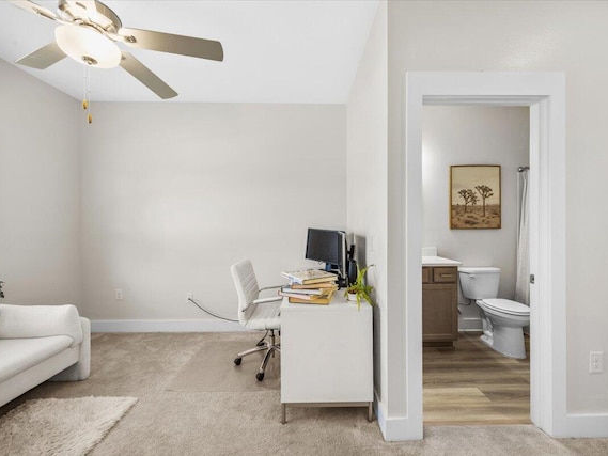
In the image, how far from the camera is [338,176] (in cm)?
377

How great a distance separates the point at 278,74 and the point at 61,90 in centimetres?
239

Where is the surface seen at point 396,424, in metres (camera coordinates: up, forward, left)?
(-1.13, 1.86, -0.54)

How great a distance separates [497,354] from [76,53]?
384cm

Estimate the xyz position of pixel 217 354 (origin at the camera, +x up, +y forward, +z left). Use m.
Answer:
(-1.21, 3.17, 0.83)

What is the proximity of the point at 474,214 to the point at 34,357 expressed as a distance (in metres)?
4.08

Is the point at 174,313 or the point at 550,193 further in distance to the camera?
the point at 174,313

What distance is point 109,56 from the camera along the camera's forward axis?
1681 millimetres

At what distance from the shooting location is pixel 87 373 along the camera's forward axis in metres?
2.70

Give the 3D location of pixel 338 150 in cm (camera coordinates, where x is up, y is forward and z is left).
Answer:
(90, 376, -40)

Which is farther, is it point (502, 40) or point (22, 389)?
point (22, 389)

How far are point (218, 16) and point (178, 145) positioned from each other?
187 centimetres

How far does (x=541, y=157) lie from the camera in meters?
1.91

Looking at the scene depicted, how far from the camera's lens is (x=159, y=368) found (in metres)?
2.87

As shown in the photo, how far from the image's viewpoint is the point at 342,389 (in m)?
2.05

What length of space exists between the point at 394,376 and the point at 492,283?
2087 millimetres

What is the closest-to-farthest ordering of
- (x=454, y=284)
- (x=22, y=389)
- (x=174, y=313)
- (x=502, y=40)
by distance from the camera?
(x=502, y=40) → (x=22, y=389) → (x=454, y=284) → (x=174, y=313)

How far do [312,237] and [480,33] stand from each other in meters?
2.20

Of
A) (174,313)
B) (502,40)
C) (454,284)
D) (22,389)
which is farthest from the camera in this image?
(174,313)

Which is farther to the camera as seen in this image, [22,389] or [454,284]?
[454,284]

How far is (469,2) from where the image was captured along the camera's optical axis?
1850 millimetres

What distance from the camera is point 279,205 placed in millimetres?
3786

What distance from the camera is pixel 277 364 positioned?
2.92 metres
